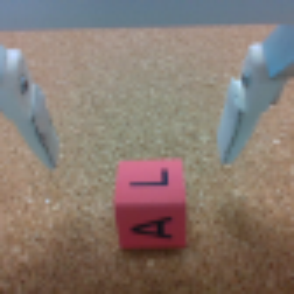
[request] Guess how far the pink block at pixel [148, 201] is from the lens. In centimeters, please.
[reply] 17.7 centimeters
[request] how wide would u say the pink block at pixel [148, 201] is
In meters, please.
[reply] 0.032 meters
